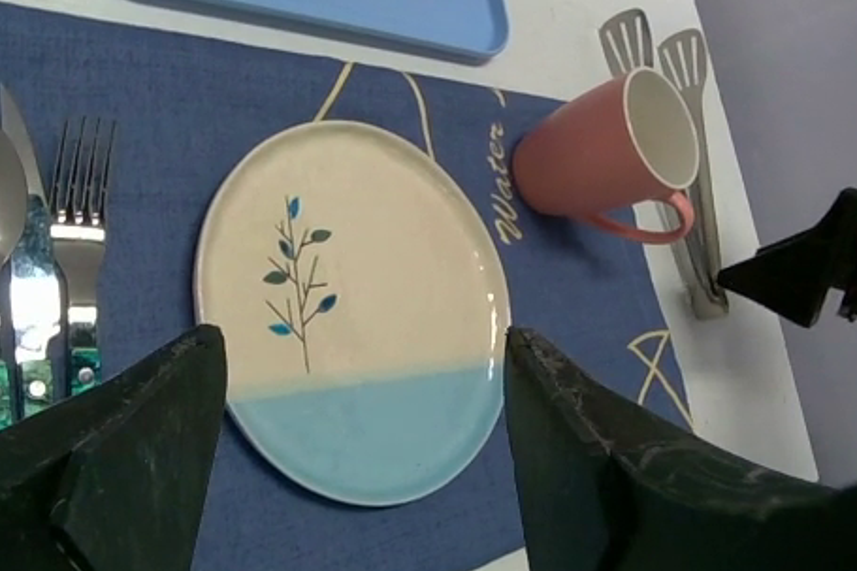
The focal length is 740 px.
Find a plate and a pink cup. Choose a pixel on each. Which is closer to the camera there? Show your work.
Plate: pixel (368, 394), depth ≈ 39.2 cm
Pink cup: pixel (618, 147), depth ≈ 44.5 cm
Depths: 39.2 < 44.5
Closer: plate
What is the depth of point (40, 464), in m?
0.077
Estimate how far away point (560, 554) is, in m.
0.099
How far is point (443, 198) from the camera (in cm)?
46.1
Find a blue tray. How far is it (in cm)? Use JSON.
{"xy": [443, 6], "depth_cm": 51.4}
